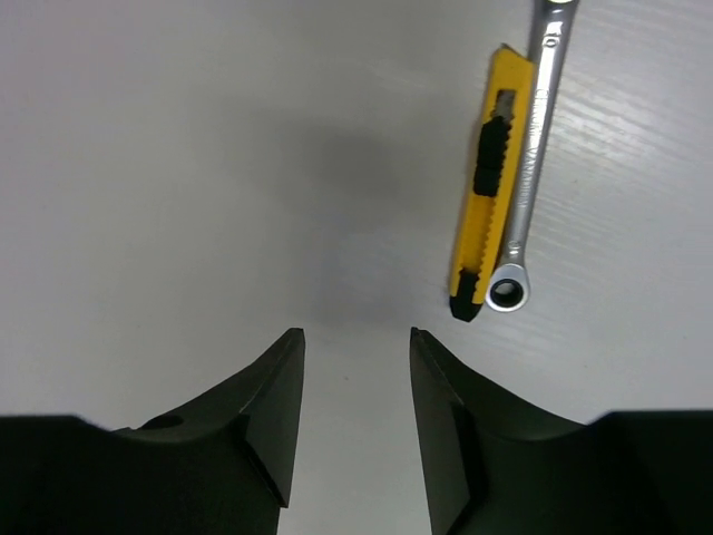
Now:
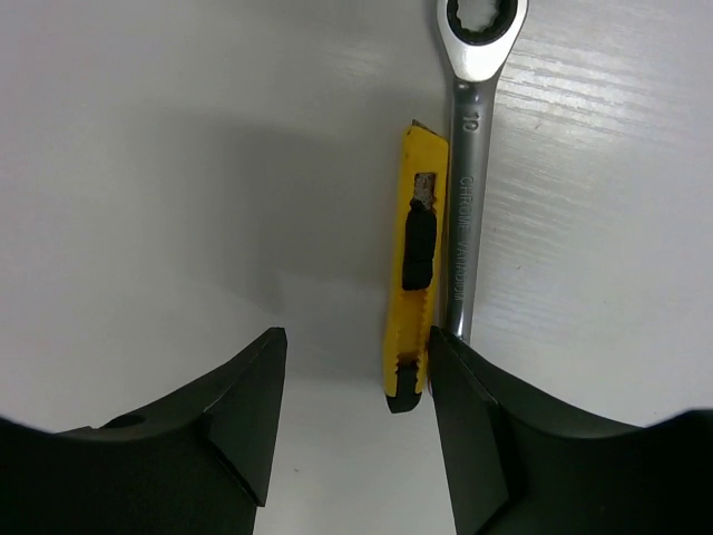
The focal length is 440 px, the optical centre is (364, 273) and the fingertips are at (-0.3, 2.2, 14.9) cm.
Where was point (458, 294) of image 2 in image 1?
[521, 202]
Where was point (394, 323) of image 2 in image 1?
[466, 226]
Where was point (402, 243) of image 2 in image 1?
[477, 150]
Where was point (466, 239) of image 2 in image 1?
[533, 148]
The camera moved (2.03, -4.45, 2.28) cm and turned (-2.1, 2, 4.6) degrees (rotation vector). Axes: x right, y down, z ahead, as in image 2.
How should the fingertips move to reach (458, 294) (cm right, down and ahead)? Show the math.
In image 1: (521, 202)
Lens distortion: small
Corrected for the turn = (521, 202) rotated by (2.1, -2, -4.6) degrees = (498, 175)
Disparity in y = 175 - 294 = -119 px
Pixels from centre = 175 - 273 = -98 px
Depth = (focal length * move down - pixels from centre * move ahead) / disparity = (440 * (-4.45) - (-98) * 2.28) / (-119) = (-1958 - (-223.44)) / (-119) = -1734.56 / (-119) = 14.6 cm
Right of the camera = (x - centre x) * depth / focal length = (458 - 364) * 14.6 / 440 = 3.1 cm
Down from the camera = (y - centre y) * depth / focal length = (294 - 273) * 14.6 / 440 = 0.7 cm
From the fingertips = (right, down, depth) - fingertips = (3.1, 0.7, 14.6) - (-0.3, 2.2, 14.9) = (3.4, -1.5, -0.3) cm
Between the fingers? maybe
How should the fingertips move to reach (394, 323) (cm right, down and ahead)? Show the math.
In image 1: (466, 226)
Lens distortion: small
Corrected for the turn = (466, 226) rotated by (2.1, -2, -4.6) degrees = (446, 203)
Disparity in y = 203 - 323 = -120 px
Pixels from centre = 203 - 273 = -70 px
Depth = (focal length * move down - pixels from centre * move ahead) / disparity = (440 * (-4.45) - (-70) * 2.28) / (-120) = (-1958 - (-159.6)) / (-120) = -1798.4 / (-120) = 15.0 cm
Right of the camera = (x - centre x) * depth / focal length = (394 - 364) * 15.0 / 440 = 1.0 cm
Down from the camera = (y - centre y) * depth / focal length = (323 - 273) * 15.0 / 440 = 1.7 cm
From the fingertips = (right, down, depth) - fingertips = (1.0, 1.7, 15.0) - (-0.3, 2.2, 14.9) = (1.3, -0.5, 0.1) cm
Between the fingers? yes
